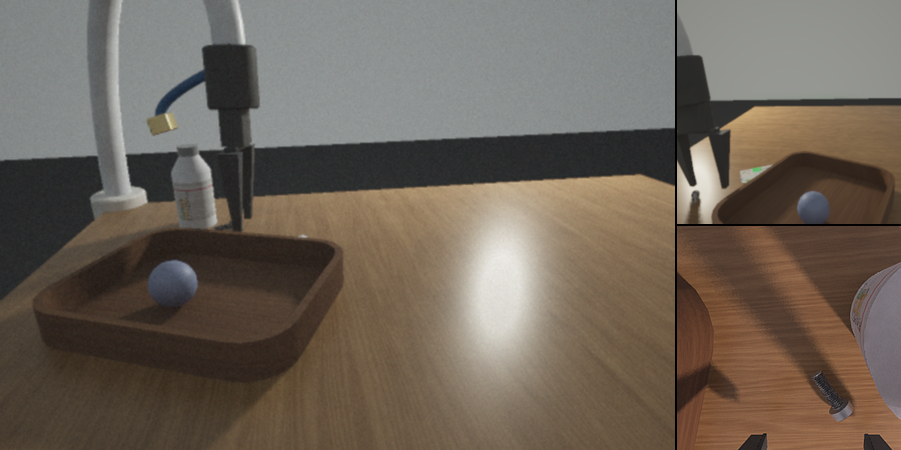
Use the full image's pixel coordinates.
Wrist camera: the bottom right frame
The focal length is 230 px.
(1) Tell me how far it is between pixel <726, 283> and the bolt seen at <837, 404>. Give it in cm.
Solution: Measured point to point, pixel <726, 283> and the bolt seen at <837, 404> are 10.3 centimetres apart.
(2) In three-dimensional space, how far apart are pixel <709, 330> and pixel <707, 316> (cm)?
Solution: The segment joining pixel <709, 330> and pixel <707, 316> has a length of 0.9 centimetres.
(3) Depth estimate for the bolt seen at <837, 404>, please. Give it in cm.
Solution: The scene depth at the bolt seen at <837, 404> is 14.2 centimetres.
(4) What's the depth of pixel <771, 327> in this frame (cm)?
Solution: Pixel <771, 327> is at a depth of 15.2 centimetres.
